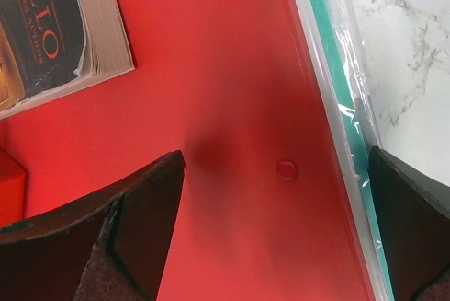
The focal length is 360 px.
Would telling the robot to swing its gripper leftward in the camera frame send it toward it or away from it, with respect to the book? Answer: Toward it.
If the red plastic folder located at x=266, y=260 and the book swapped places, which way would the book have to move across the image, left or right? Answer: Right.
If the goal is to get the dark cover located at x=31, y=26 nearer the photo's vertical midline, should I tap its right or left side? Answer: Left.
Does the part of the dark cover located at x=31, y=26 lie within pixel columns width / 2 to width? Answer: No.
